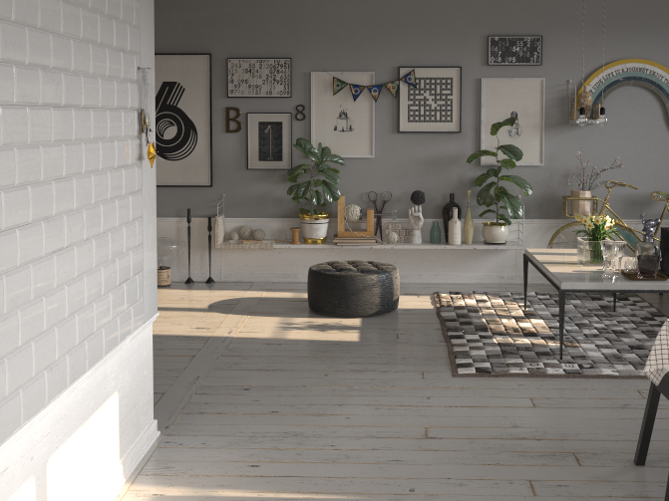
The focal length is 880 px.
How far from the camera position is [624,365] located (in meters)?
5.41

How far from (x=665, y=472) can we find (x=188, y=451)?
211cm

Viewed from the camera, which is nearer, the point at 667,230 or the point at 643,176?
the point at 667,230

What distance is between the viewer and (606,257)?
18.5 feet

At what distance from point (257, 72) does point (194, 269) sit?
6.35 feet

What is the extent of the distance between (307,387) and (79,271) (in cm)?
217

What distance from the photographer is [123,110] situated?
3640mm

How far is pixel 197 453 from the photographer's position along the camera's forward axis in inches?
162

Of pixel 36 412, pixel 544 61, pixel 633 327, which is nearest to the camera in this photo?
pixel 36 412

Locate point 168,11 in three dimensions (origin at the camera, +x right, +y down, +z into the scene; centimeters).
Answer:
(-153, -220, 802)

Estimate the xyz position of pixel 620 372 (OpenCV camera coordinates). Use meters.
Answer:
(1.70, 0.72, 5.28)

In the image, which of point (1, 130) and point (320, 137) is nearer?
point (1, 130)

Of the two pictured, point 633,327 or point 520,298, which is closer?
point 633,327

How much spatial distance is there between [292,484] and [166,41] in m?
5.36

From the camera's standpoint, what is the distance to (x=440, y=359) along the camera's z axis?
565cm

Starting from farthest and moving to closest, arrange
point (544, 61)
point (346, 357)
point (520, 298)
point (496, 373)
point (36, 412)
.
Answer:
point (544, 61) → point (520, 298) → point (346, 357) → point (496, 373) → point (36, 412)

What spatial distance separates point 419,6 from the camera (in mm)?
7881

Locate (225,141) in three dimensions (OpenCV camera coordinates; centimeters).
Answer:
(-101, -101, 817)

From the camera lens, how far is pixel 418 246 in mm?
7902

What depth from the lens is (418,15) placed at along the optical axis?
25.9 ft

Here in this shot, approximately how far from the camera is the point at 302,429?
4.42 meters

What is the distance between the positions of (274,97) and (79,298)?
5.14 m

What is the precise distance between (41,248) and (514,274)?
5982 mm
